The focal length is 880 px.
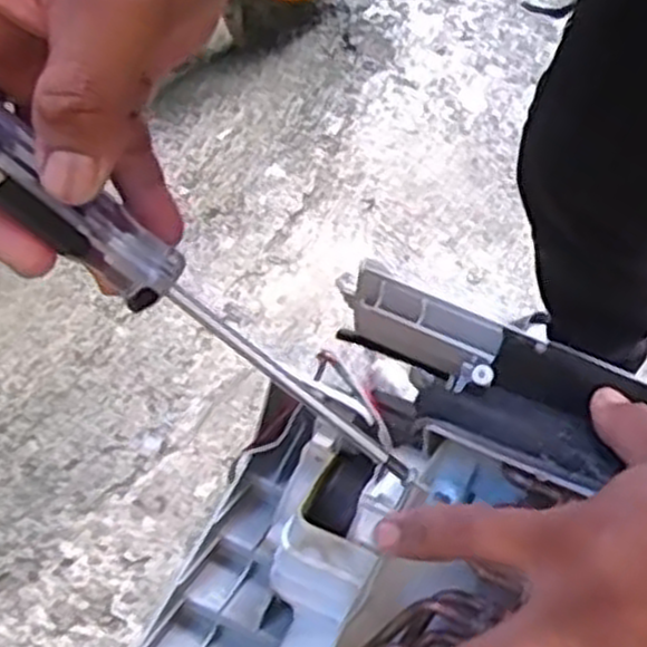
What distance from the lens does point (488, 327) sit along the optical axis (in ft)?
1.371

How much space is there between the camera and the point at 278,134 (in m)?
1.390

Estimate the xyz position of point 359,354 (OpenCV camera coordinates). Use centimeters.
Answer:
(5.1, 4.0, 115.3)

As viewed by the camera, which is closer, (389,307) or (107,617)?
(389,307)

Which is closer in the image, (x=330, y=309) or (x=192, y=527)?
(x=192, y=527)

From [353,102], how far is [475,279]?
1.258 ft

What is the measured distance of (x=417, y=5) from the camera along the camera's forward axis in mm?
1465

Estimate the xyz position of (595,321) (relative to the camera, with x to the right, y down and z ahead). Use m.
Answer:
(0.297, -0.002, 0.933)

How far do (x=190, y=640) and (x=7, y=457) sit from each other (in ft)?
2.455

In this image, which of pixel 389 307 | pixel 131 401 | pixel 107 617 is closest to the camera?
pixel 389 307

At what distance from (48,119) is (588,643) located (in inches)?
9.52

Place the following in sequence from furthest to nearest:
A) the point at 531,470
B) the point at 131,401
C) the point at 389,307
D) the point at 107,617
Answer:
the point at 131,401, the point at 107,617, the point at 389,307, the point at 531,470

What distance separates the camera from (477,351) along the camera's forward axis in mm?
419

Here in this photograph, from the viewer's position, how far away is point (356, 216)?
1.275 m

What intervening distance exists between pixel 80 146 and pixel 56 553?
910 millimetres

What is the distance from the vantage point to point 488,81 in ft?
4.480

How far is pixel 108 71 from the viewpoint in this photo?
26.8cm

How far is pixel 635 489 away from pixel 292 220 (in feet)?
3.333

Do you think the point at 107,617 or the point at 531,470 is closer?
the point at 531,470

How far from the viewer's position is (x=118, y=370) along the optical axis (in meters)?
1.220

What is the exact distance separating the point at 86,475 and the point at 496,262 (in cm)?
60.1

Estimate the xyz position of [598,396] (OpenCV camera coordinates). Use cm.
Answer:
(12.6, 3.3, 39.2)

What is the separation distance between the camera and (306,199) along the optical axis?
1299mm
